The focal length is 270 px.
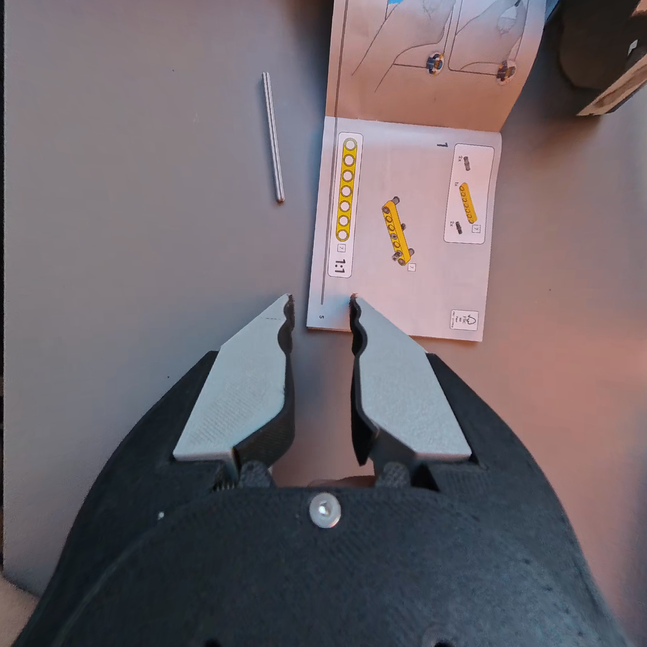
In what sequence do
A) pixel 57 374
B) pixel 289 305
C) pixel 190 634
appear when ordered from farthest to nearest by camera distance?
1. pixel 57 374
2. pixel 289 305
3. pixel 190 634

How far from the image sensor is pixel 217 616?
38mm

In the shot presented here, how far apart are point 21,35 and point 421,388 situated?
10.98 inches

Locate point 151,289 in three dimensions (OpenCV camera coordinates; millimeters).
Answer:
(-98, -19, 155)

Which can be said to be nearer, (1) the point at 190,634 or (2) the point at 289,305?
(1) the point at 190,634

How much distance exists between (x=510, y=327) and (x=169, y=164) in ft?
0.72

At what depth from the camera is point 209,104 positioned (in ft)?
0.51

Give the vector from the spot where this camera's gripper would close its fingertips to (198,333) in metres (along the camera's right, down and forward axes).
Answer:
(-0.071, 0.020, 0.003)

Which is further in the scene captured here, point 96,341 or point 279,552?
point 96,341

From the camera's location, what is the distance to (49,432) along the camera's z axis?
154 mm

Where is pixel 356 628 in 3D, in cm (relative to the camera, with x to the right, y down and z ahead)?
(0.5, 4.2, 3.8)

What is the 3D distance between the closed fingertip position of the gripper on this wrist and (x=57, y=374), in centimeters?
15.7

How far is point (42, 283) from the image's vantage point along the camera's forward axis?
15.4 cm

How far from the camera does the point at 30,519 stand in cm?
15.4

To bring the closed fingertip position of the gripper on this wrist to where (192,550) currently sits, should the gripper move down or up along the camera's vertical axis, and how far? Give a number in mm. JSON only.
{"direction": "down", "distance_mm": 51}

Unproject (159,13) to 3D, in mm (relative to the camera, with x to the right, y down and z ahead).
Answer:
(-93, -176, 154)

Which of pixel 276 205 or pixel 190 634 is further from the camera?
pixel 276 205

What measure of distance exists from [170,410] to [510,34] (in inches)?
8.43

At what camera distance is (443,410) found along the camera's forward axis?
7.4 cm

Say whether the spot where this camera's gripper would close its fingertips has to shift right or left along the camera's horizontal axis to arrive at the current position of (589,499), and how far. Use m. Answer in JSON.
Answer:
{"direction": "right", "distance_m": 0.158}

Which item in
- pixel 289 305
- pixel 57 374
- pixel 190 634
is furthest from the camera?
pixel 57 374

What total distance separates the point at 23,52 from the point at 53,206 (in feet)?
0.29

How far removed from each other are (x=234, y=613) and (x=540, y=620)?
1.71 inches

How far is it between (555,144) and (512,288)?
0.09m

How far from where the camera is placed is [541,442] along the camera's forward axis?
0.525 ft

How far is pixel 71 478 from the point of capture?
154mm

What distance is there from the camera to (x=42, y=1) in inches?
6.02
